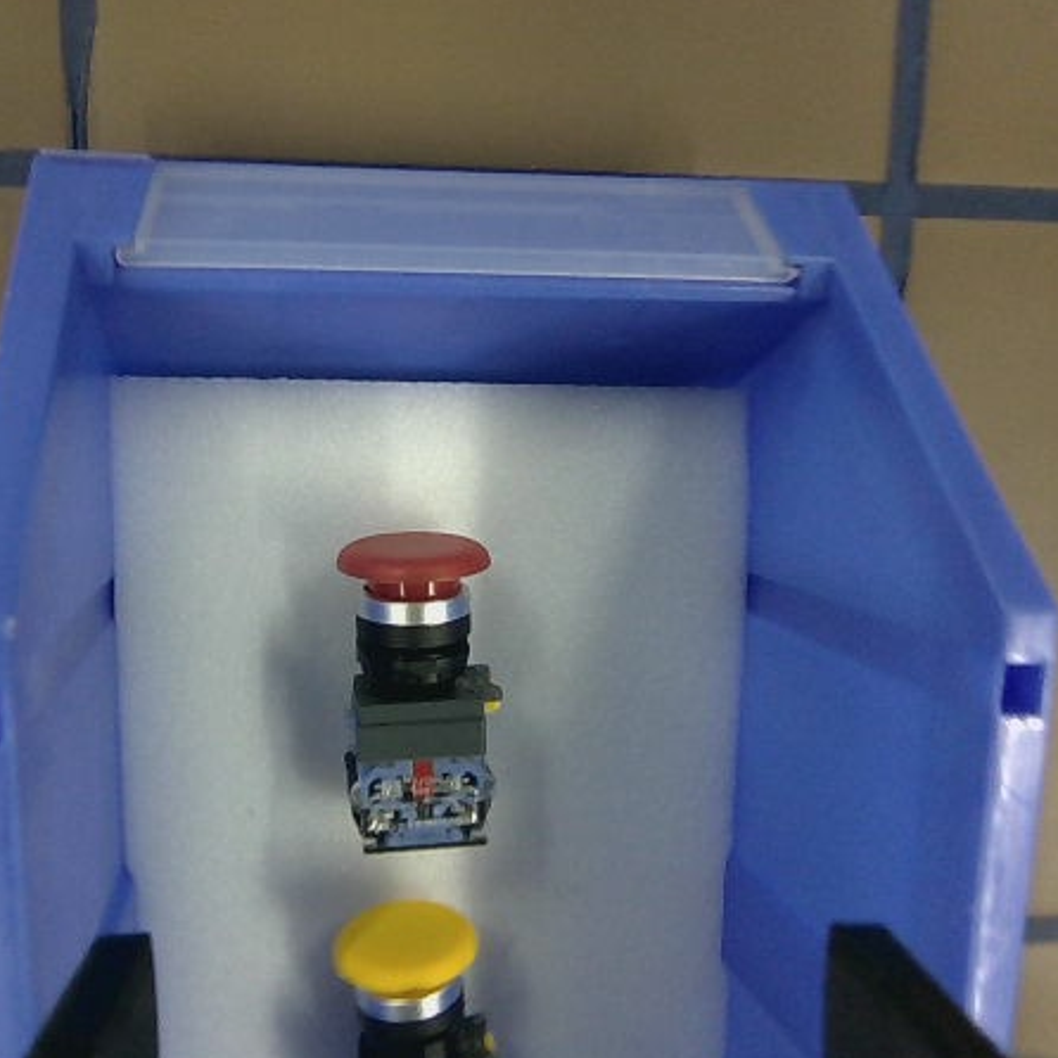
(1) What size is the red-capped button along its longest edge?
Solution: Maybe 3.7 cm.
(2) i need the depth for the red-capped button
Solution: Looks like 26.5 cm.
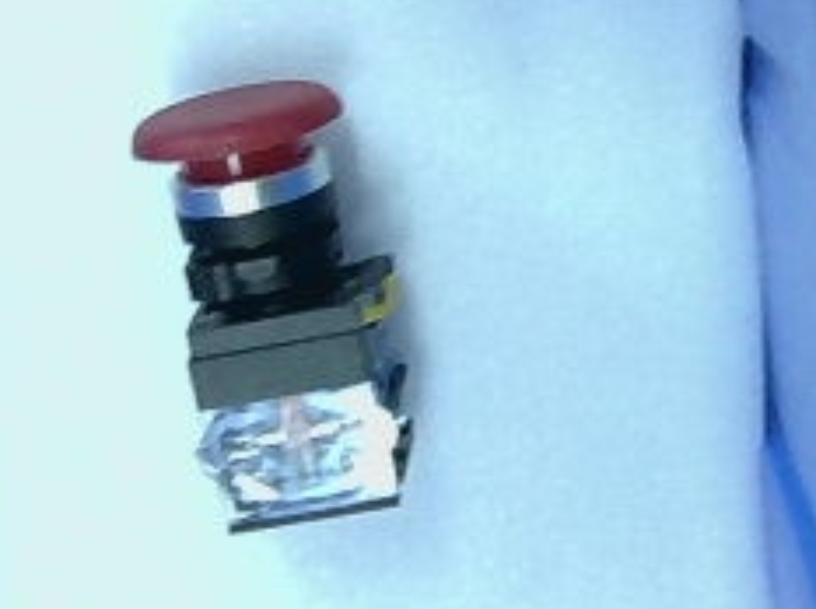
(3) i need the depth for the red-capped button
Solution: Looks like 28.0 cm.
